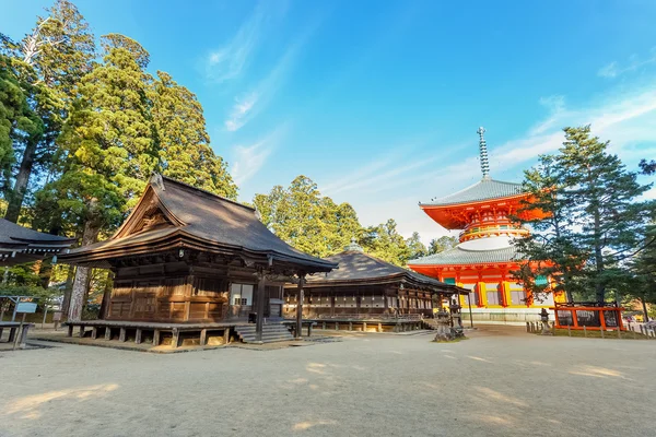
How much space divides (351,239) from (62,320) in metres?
23.1

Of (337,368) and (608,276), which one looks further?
(608,276)

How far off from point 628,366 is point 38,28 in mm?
37601

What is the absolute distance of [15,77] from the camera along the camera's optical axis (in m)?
20.1

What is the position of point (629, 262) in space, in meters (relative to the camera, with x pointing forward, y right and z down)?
(18.77, 17.17, 2.52)

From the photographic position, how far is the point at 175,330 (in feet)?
33.9

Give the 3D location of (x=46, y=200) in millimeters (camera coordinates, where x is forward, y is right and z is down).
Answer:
(18094, -15476, -992)

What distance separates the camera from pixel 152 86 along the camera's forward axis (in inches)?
905

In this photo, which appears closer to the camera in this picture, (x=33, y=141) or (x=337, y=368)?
(x=337, y=368)

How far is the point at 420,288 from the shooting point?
2325 centimetres

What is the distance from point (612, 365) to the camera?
8.02 meters

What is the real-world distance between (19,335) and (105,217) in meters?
8.98

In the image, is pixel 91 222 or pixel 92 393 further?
pixel 91 222

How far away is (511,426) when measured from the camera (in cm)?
371

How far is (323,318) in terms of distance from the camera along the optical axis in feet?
70.7

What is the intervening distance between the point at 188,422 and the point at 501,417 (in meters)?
3.74

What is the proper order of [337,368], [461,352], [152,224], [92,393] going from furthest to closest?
[152,224], [461,352], [337,368], [92,393]

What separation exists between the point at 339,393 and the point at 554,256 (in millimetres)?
18529

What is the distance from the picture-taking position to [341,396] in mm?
5004

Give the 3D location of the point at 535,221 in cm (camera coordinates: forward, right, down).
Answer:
(2083, 1311, 17)

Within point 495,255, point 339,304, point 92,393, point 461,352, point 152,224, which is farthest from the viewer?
point 495,255

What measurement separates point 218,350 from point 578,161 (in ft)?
74.3

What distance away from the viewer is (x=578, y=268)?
18656mm
